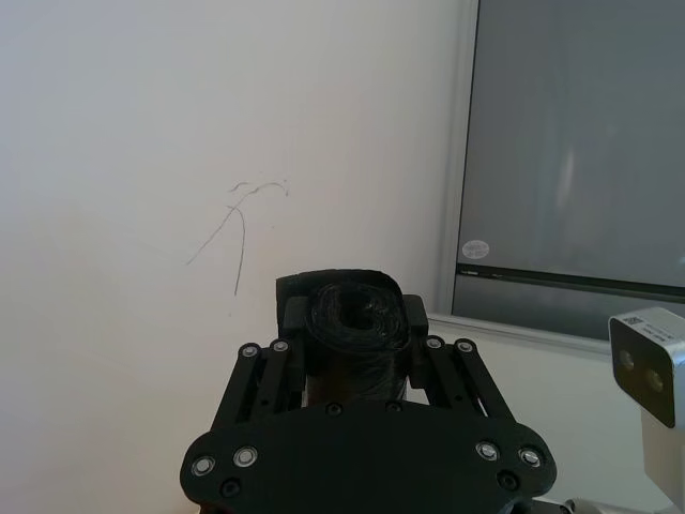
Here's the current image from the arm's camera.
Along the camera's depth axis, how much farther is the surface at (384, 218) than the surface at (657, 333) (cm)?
Just about 62.5cm.
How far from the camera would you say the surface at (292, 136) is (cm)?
It's about 53.9cm away.
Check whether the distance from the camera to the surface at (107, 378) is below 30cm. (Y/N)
N
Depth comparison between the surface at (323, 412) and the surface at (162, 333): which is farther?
That's the surface at (162, 333).
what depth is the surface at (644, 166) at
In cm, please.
I'd say 97.9cm.
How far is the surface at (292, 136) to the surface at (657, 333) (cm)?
Looks like 45.0cm.
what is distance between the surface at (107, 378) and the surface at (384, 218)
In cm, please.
My estimate is 54.8cm.
